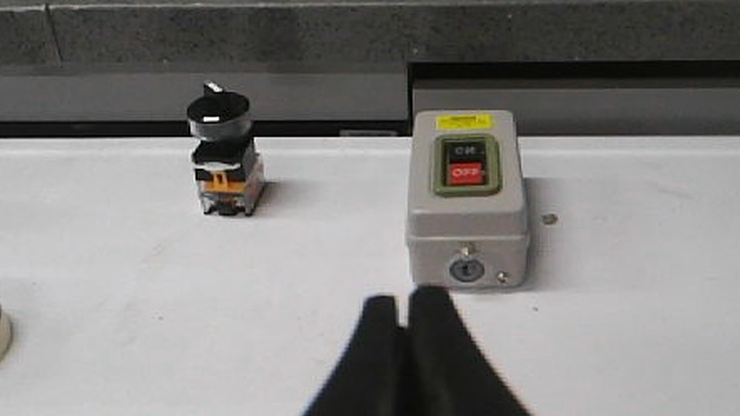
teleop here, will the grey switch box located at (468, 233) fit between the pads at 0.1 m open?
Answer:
Yes
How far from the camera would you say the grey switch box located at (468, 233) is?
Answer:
390 mm
